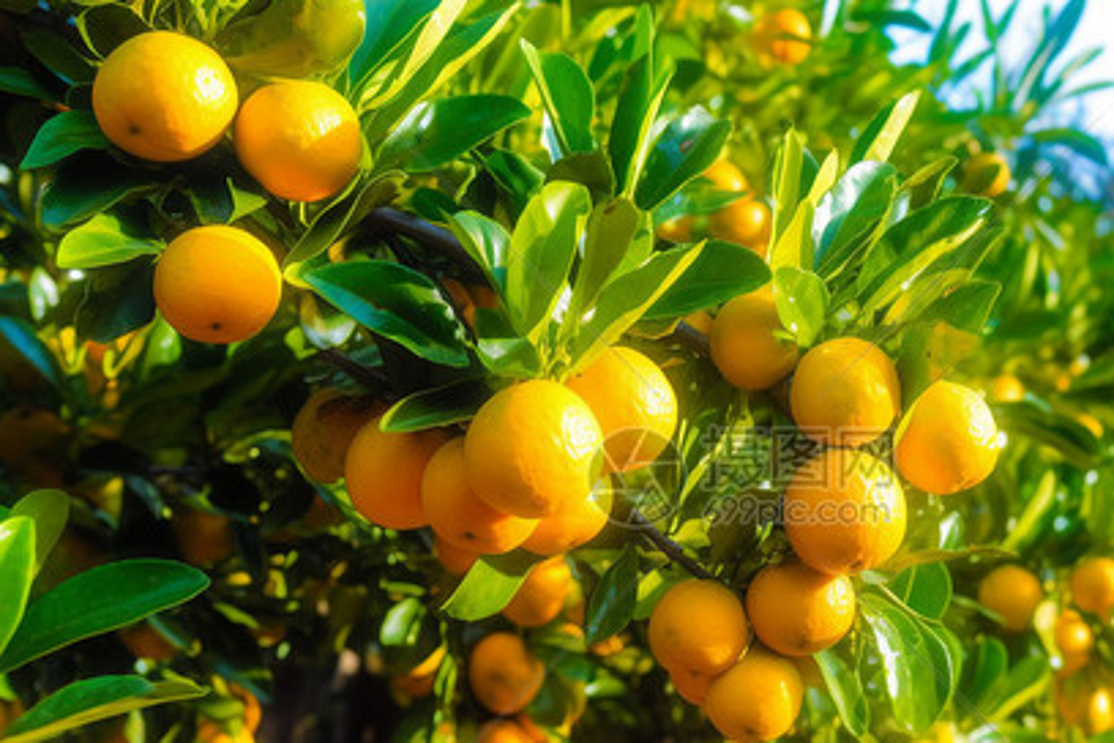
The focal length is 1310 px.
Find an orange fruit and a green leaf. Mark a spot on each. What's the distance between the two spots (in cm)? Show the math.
Orange fruit: pixel (165, 96), depth ≈ 49.8 cm
Green leaf: pixel (88, 708), depth ≈ 47.5 cm
Difference in the image plane ≈ 23.0 cm
Depth difference = 49.8 - 47.5 = 2.3 cm
Total distance = √(difference in the image plane² + depth difference²) = √(23.0² + 2.3²) = 23.1 cm
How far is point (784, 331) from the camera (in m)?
0.55
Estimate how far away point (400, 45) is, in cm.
53.7
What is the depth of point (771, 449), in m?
0.57
